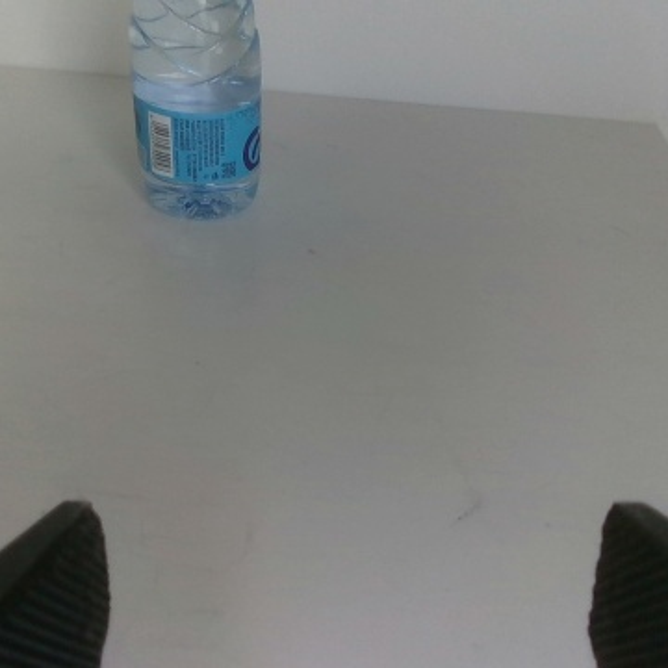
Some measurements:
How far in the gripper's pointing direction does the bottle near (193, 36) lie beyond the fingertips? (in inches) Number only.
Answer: 12.9
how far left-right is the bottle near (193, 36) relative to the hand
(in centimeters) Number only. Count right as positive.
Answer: -6.3
